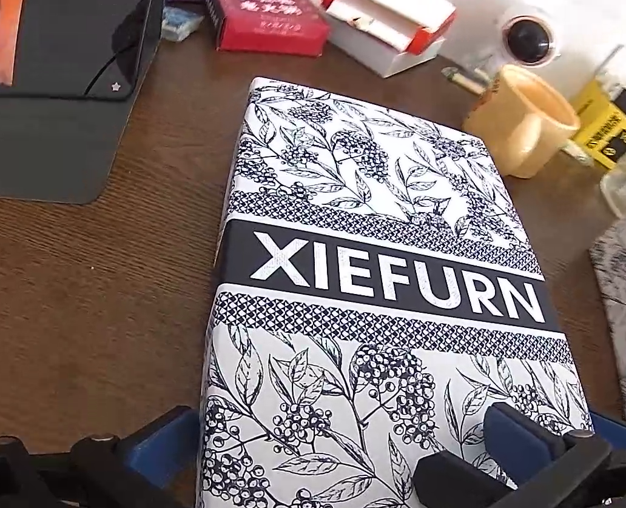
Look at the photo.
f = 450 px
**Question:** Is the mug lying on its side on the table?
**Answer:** No, the mug is standing upright.

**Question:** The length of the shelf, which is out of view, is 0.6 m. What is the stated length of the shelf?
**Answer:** The stated length of the shelf is 0.6 m.

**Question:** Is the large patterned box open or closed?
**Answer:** Closed.

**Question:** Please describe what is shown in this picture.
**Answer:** A gripper's jaws are positioned around a black-and-white box with a botanical pattern on a brown wooden table, with a mug, a red box and other items in the background.

**Question:** Tell me if the surface at column 423, row 333 is nearer to the camera than 7.2 cm.
**Answer:** no

